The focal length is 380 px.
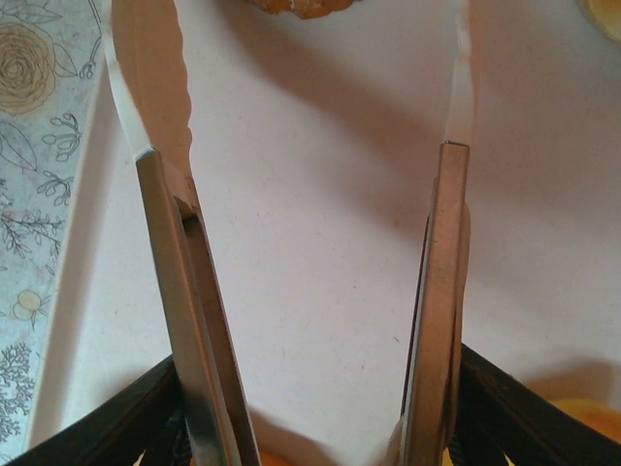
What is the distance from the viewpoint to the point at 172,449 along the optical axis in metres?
0.079

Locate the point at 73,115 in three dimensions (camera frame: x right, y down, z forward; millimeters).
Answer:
(-106, -54, 166)

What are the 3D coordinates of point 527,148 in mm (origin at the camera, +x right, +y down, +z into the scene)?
(95, -39, 164)

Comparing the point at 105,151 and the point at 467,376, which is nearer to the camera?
the point at 467,376

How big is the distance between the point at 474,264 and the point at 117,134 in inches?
6.64

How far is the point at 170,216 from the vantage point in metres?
0.074

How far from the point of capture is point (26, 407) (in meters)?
0.179

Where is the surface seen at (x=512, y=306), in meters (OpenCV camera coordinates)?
(0.092, 0.032, 0.171)

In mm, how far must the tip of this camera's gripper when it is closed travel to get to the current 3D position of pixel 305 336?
78

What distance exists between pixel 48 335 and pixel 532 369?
227 mm

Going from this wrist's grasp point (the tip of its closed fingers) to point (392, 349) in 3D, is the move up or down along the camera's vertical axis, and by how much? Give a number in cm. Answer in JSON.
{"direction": "down", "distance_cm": 2.0}

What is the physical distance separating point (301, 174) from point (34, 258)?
0.129 m

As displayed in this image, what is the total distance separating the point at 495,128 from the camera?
0.537 ft

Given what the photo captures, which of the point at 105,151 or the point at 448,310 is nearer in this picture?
the point at 448,310

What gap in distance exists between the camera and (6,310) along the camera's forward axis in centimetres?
17.5

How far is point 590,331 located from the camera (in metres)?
0.172

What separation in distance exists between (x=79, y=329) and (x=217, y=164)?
0.099m

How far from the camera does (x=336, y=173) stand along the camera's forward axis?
166mm

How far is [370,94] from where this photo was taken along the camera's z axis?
6.40 inches

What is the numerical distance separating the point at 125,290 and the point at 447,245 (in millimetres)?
149

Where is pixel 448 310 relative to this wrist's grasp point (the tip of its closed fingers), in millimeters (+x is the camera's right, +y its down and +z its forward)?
(24, -18, -25)

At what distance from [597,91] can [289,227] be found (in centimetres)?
14.6

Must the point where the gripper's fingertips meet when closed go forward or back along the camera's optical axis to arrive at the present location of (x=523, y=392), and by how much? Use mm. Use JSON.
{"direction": "back", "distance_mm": 30}

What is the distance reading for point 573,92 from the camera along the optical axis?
0.162 meters
